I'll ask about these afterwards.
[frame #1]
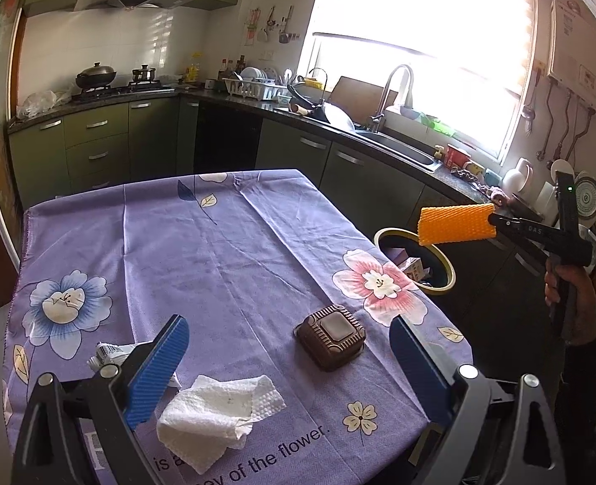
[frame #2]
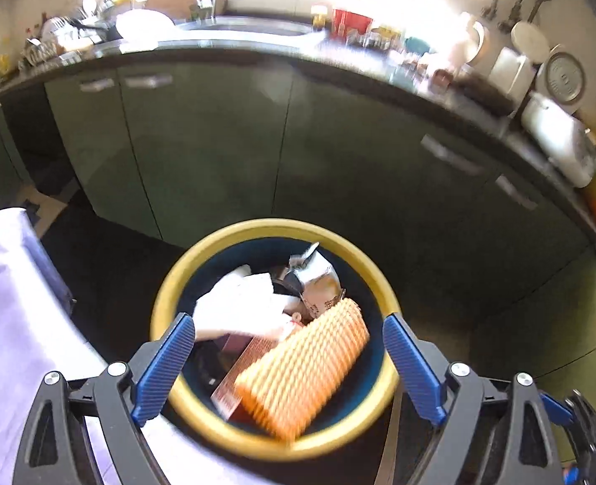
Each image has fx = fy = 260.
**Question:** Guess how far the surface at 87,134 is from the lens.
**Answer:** Roughly 20.2 inches from the viewpoint.

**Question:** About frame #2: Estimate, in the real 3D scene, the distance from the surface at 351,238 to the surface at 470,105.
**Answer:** About 17.1 inches apart.

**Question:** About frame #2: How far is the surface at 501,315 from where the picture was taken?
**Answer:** About 29.1 inches from the camera.

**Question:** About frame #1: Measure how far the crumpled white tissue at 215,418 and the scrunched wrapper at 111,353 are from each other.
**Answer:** Roughly 4.0 inches in a straight line.

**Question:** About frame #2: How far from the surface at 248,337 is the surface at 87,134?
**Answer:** I get 29.7 inches.

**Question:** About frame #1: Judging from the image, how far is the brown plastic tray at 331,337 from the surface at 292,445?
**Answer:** Close to 4.7 inches.

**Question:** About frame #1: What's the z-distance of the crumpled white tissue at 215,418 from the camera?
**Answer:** The camera is 5.6 inches from the crumpled white tissue at 215,418.

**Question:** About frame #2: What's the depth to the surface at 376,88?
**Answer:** The camera is 13.1 inches from the surface at 376,88.

